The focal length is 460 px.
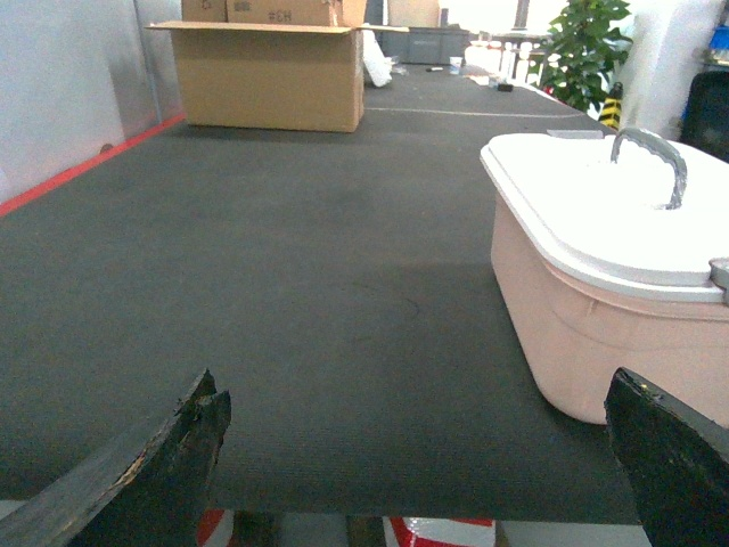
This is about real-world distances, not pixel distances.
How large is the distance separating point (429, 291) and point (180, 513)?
0.48 metres

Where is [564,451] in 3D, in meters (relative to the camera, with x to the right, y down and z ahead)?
(0.151, 0.135, 0.361)

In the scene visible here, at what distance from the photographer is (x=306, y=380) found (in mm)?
412

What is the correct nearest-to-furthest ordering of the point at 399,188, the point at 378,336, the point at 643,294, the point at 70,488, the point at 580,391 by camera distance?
the point at 70,488
the point at 643,294
the point at 580,391
the point at 378,336
the point at 399,188

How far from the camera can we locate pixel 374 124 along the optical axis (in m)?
1.31

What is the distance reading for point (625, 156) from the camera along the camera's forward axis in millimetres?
468

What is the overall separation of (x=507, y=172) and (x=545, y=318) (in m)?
0.15

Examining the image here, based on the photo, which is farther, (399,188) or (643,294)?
(399,188)

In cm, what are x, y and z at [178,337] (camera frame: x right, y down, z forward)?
(-19.6, 5.6, 46.0)

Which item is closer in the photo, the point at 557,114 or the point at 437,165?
the point at 437,165

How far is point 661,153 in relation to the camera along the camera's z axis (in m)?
0.37

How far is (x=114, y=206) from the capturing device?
2.454 ft

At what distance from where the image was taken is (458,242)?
0.66 m

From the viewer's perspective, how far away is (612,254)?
0.918 feet

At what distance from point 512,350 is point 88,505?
430 millimetres

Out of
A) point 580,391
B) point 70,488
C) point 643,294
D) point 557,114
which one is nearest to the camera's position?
point 70,488

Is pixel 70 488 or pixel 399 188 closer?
pixel 70 488

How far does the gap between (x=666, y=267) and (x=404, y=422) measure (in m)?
0.22

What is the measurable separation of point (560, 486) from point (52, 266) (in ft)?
2.03

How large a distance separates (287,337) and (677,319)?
1.085ft

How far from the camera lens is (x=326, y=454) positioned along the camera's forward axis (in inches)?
14.07

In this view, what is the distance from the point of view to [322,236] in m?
0.67

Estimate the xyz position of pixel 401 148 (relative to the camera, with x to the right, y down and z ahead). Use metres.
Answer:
(0.067, -0.318, 1.093)
